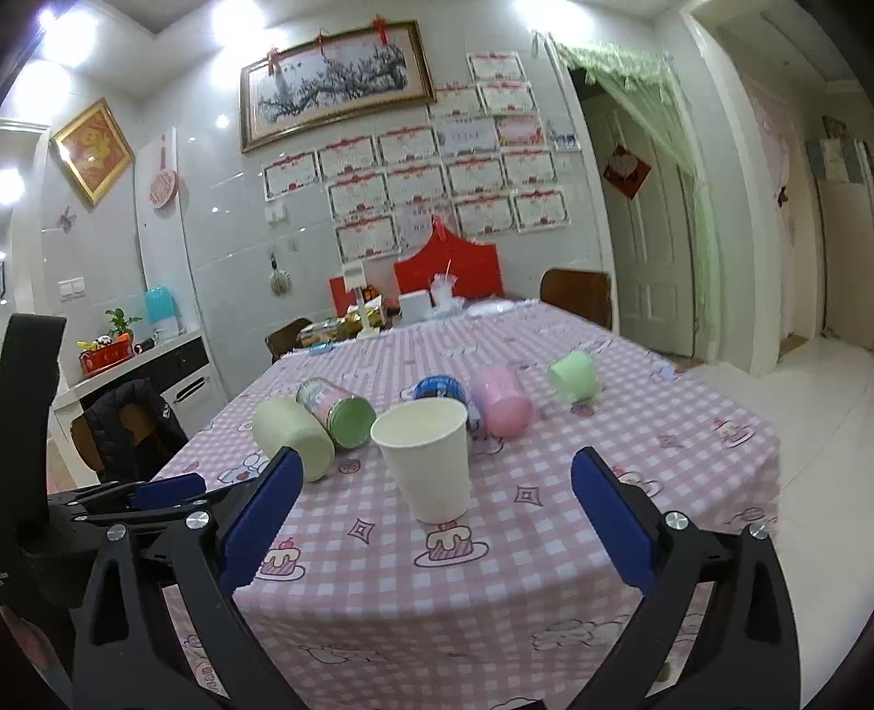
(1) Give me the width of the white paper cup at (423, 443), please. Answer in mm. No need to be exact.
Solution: approx. 59 mm
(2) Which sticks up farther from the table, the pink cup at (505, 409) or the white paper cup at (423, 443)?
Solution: the white paper cup
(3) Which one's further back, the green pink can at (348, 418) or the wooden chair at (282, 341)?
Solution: the wooden chair
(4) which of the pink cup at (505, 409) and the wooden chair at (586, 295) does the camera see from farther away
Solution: the wooden chair
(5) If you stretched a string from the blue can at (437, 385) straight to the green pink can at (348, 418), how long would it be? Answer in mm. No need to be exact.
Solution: approx. 114 mm
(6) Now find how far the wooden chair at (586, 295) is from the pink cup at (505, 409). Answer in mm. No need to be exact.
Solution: approx. 745 mm
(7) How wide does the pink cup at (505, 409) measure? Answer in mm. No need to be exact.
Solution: approx. 51 mm
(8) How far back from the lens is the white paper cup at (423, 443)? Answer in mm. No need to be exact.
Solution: approx. 219 mm
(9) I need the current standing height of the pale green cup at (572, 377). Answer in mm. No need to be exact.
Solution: approx. 57 mm
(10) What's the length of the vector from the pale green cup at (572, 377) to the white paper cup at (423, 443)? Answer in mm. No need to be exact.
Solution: approx. 227 mm
